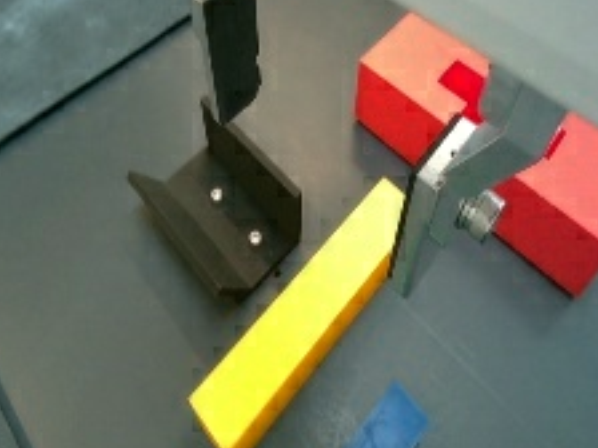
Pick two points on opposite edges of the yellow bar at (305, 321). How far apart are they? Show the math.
Real span ≈ 4.9 cm
Endpoints: (276, 299), (333, 343)
Span in the image = √((333 - 276)² + (343 - 299)²) = 72 px
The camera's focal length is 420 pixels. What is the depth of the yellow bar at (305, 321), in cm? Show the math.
Depth = focal length × real span / span in the image = 420 × 4.9 / 72 = 28.6 cm
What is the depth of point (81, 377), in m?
0.308
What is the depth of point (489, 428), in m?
0.290
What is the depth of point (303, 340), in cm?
27.9
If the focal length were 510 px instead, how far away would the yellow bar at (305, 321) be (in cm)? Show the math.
Depth = focal length × real span / span in the image = 510 × 4.9 / 72 = 34.7 cm
